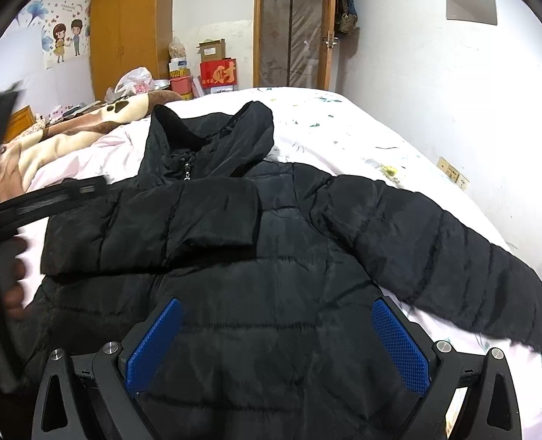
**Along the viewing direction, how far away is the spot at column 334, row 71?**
I'd estimate 229 centimeters.

